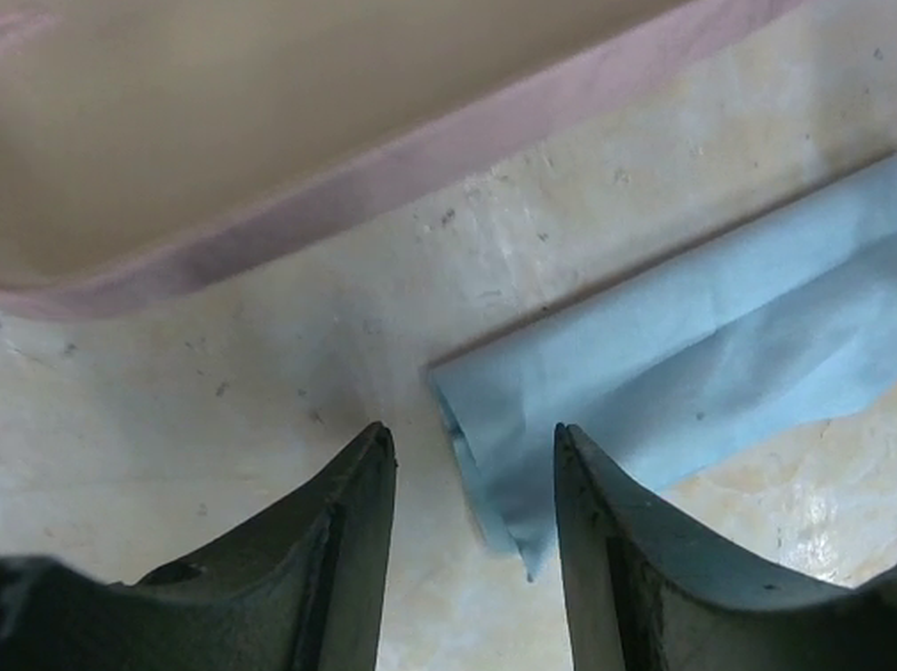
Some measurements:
how much distance between gripper fingers and the small light blue cloth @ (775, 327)
I need it in m.
Answer:
0.082 metres
